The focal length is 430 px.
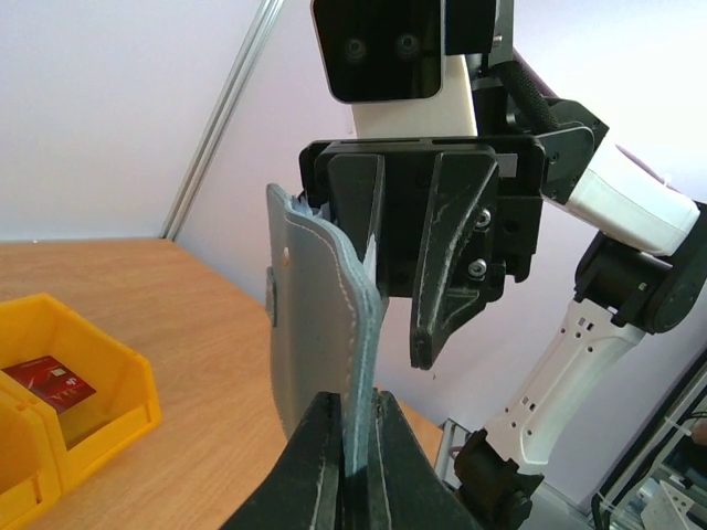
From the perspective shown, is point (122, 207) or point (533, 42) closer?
point (533, 42)

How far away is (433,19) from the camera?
0.453 ft

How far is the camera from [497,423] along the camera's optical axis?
49.3 cm

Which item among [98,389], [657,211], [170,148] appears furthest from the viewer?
[170,148]

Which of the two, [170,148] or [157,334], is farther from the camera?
[170,148]

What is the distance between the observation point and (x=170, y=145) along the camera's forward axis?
867 millimetres

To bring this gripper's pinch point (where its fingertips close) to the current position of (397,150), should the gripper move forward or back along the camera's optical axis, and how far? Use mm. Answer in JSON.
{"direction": "forward", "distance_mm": 69}

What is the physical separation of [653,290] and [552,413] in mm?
160

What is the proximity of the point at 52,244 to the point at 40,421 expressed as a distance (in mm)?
486

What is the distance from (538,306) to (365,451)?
2.546ft

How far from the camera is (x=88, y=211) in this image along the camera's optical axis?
784mm

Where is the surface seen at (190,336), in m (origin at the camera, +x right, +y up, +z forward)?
(-0.245, -0.114, 0.662)

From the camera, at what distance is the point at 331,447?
2.73 inches

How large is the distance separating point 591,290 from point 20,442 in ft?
1.704

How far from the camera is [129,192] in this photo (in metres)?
0.841

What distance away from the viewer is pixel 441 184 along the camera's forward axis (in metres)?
0.148

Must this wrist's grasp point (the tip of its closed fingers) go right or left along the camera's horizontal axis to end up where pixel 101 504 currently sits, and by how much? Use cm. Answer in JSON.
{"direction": "left", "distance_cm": 21.4}

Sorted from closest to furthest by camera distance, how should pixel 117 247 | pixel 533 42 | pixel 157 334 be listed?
pixel 157 334, pixel 533 42, pixel 117 247

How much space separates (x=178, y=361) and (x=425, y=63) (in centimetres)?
55.6

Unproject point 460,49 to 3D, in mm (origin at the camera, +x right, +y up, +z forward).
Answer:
(38, 73, 147)

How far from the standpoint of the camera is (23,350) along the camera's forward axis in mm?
427

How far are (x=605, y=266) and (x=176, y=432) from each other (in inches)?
19.25

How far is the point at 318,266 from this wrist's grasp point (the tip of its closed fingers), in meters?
0.034

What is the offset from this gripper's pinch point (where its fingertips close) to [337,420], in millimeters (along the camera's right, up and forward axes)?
(-3, 4, -15)

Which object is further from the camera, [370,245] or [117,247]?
[117,247]

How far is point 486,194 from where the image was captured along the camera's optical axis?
0.482ft

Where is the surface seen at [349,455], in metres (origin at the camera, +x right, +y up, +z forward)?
(0.000, -0.032, 0.071)
